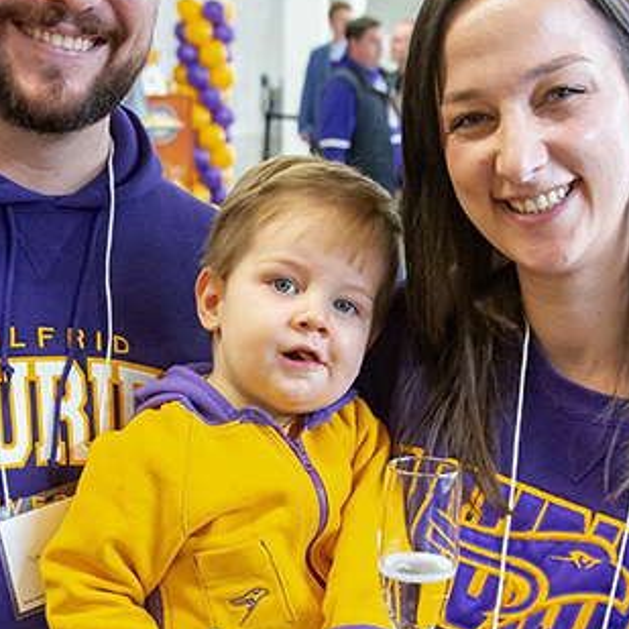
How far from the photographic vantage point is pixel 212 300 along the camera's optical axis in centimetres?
150

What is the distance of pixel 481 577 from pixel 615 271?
0.37 metres

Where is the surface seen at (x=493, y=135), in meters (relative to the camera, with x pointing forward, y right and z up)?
(1.27, 0.19, 0.19)

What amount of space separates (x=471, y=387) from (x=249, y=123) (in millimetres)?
21867

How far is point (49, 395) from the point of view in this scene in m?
1.38

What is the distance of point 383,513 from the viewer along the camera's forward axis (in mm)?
1147

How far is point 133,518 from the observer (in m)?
1.30

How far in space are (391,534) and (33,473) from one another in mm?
466

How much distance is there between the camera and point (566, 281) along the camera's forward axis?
4.36 ft

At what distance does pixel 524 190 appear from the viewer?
124 cm

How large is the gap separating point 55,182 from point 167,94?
7538mm

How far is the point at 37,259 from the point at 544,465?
2.10 feet

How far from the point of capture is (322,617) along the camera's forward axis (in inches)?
53.9

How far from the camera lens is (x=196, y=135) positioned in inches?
359

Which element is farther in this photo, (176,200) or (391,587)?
(176,200)

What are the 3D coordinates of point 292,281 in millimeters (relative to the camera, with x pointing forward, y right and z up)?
(1443, -28, 39)

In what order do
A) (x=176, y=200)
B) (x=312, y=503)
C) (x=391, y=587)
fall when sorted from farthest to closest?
(x=176, y=200) → (x=312, y=503) → (x=391, y=587)

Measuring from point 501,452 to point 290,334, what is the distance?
279 mm

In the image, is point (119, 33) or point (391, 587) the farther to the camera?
point (119, 33)

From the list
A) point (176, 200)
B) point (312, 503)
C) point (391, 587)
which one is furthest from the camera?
point (176, 200)

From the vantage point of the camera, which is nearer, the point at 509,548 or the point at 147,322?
the point at 509,548

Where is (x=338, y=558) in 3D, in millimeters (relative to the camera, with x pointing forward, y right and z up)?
(1361, 28, -282)

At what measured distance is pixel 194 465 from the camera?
1.34 m
